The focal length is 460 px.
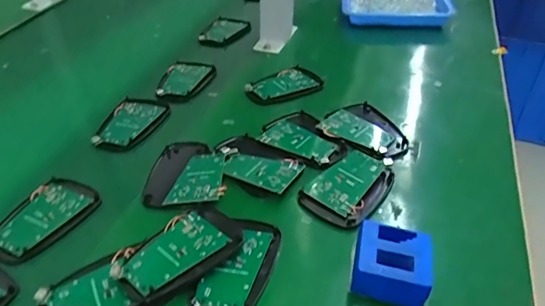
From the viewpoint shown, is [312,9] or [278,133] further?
[312,9]

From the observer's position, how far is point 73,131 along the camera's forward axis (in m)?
0.948

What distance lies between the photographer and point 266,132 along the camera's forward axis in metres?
0.492

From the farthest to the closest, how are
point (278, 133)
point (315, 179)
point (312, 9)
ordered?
point (312, 9), point (278, 133), point (315, 179)

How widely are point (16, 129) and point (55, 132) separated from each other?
0.075 m

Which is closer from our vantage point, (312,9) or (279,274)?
(279,274)

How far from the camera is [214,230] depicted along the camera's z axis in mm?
373

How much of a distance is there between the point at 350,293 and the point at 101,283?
0.620 feet

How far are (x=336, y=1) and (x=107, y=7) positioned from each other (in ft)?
1.323

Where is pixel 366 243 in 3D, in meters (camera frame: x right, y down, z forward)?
(0.069, 0.067, 0.335)

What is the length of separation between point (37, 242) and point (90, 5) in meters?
0.574

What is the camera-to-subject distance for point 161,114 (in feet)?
1.771

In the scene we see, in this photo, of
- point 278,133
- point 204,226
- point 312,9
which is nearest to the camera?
point 204,226

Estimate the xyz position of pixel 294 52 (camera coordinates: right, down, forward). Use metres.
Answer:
(0.037, -0.168, 0.764)

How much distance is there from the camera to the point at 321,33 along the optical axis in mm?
807

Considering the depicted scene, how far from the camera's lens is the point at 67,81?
907mm

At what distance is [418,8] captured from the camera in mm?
764

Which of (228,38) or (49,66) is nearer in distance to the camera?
(228,38)

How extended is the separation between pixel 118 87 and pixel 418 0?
56.5cm

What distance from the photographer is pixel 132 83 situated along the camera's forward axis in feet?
2.789

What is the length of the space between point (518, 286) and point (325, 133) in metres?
0.233

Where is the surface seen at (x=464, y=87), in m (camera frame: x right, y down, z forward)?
(0.258, -0.088, 0.610)

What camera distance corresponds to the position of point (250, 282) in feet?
1.138
